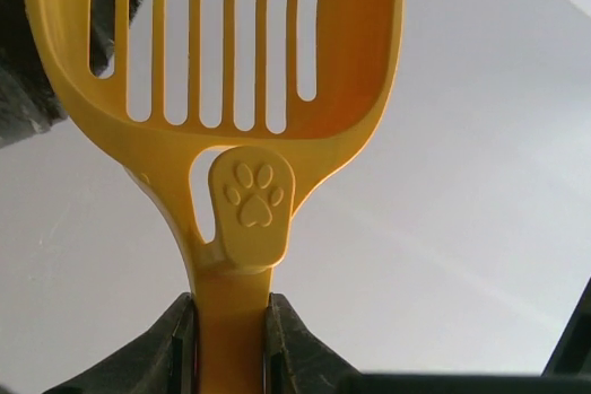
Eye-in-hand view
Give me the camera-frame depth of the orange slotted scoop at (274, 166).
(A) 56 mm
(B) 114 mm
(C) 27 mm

(B) 114 mm

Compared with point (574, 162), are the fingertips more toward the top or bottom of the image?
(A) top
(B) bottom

(B) bottom

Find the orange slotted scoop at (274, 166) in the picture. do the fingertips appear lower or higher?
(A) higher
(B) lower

(B) lower

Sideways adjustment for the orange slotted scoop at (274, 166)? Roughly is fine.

Right: 12 mm

